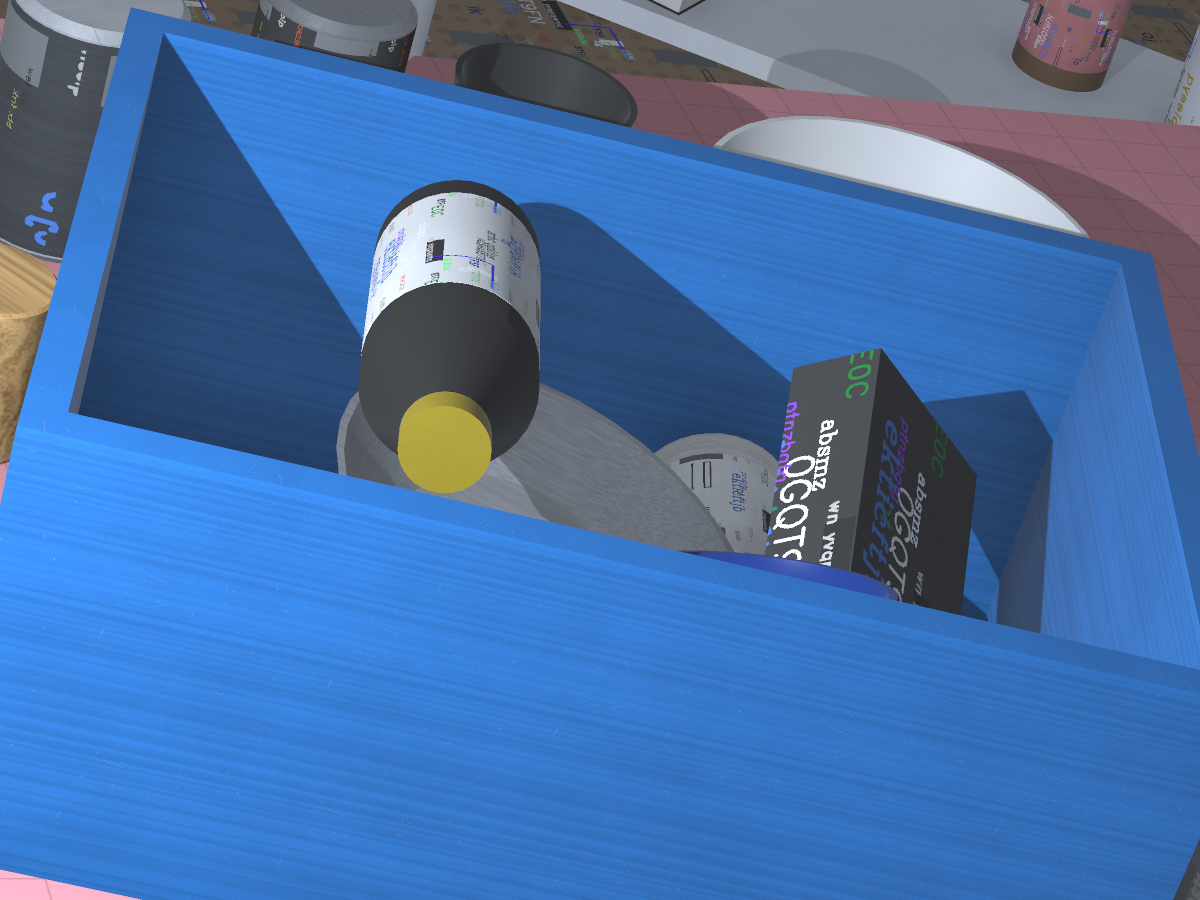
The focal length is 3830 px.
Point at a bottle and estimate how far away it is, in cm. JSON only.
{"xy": [452, 332], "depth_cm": 125.4}
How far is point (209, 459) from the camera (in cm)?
118.0
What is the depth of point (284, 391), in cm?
149.4
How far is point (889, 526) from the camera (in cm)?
137.1
